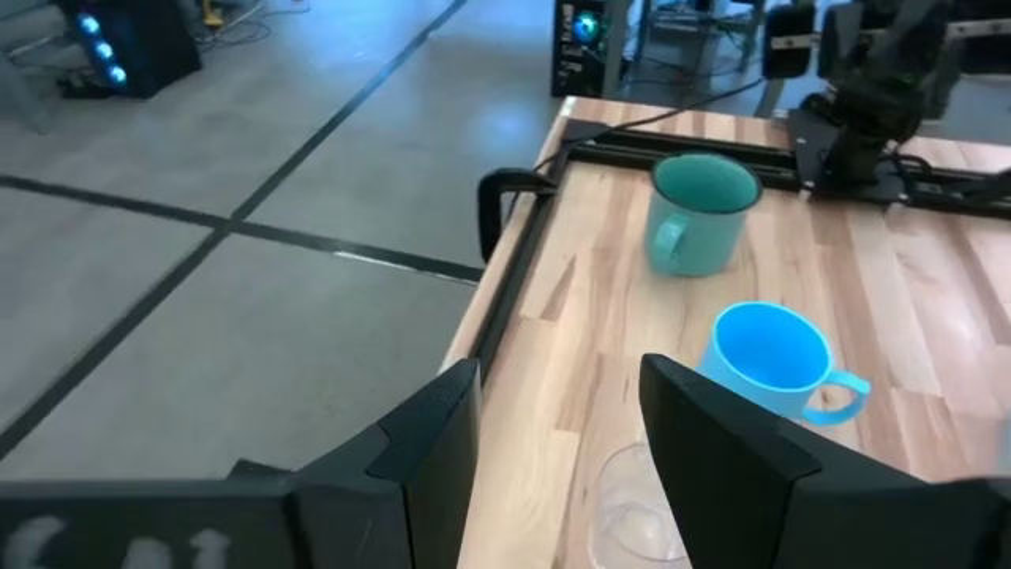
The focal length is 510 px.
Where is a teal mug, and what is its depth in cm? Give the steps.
Pixel: (706, 188)
Opposite edges: (696, 275), (710, 154)
Size in pixels = √((710 - 696)² + (275 - 154)²) = 122 px
Real size ≈ 13.3 cm
Distance from the camera = focal length · real size / size in pixels = 510 · 13.3 / 122 = 55.6 cm
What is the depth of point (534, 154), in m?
2.301
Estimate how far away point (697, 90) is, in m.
2.541
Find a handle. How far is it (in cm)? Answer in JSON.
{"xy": [841, 378], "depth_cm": 37.8}
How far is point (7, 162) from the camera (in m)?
2.316
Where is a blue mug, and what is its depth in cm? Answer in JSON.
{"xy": [766, 357], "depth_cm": 42.6}
